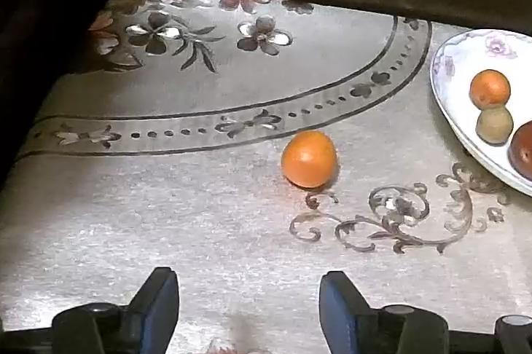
Compared with the orange @ (307, 158), which side edge of the frame is the small olive-brown round fruit @ (493, 125) farther from, left or right? -> left
If some code reports x(the orange @ (307, 158)) < x(the small olive-brown round fruit @ (493, 125)) for this photo, which way across the image, right or left, does its x-axis run? -> right
